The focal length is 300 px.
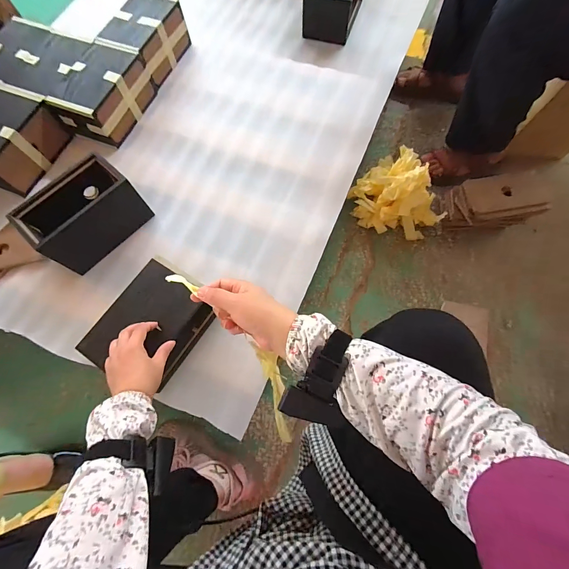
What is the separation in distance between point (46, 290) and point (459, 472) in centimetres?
80.3

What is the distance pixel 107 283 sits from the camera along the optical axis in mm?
675

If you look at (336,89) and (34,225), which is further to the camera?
(336,89)

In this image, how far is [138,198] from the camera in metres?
0.679

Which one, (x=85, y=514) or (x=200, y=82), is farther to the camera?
(x=200, y=82)

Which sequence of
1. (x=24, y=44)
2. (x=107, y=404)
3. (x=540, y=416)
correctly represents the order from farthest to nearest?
(x=24, y=44) → (x=540, y=416) → (x=107, y=404)

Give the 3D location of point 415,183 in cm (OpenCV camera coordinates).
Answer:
(29.7, -22.9, 68.9)

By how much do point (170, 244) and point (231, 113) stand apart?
0.411 meters

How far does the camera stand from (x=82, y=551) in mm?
259

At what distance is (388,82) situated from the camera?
840mm

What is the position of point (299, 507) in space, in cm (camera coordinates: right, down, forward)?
(1.9, 28.2, 38.3)

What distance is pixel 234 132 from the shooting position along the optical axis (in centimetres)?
80.1

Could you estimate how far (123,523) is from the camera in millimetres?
290

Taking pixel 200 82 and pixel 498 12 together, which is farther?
pixel 200 82

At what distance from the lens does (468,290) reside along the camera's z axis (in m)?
0.802

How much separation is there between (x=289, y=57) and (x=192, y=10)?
0.389 meters

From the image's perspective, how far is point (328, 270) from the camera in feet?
2.635

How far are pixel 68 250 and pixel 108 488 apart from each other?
0.499m

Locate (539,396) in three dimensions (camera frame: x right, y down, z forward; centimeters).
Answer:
(61.6, 27.0, 73.5)

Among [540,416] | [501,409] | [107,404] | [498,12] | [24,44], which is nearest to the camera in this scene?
[501,409]

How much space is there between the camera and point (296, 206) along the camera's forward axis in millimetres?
717

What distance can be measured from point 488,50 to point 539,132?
0.434 meters

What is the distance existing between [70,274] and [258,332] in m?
0.568
